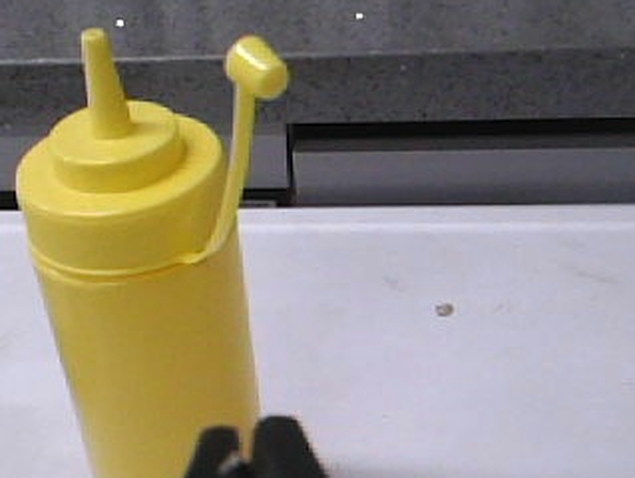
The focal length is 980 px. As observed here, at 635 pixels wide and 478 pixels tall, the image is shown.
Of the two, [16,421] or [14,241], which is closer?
[16,421]

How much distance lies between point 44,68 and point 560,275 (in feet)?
0.952

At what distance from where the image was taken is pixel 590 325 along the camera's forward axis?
1.511 feet

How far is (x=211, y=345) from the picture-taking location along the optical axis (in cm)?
28.3

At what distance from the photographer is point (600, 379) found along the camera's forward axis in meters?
0.431

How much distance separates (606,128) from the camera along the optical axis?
21.13 inches

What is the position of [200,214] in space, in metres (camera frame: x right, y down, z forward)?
(-0.032, -0.007, 0.267)

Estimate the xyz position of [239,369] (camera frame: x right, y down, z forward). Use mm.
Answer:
(-24, 40, 302)

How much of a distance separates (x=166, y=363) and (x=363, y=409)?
16.9 centimetres

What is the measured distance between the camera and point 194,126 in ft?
0.969

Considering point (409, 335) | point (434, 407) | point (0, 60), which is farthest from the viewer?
point (0, 60)

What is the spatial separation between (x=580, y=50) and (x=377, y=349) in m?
0.177

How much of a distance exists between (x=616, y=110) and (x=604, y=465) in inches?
7.56

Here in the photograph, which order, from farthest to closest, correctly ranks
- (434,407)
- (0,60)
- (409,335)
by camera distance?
(0,60), (409,335), (434,407)

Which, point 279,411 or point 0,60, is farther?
point 0,60

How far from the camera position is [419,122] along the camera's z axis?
55.2 cm

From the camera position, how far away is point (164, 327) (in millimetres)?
265

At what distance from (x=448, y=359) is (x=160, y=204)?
223 millimetres

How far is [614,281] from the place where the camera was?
19.13 inches

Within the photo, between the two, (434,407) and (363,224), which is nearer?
(434,407)

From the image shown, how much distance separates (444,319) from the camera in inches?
18.50

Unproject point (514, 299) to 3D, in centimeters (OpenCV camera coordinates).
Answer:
(9.4, 2.9, 47.9)

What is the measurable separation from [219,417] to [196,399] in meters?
0.016
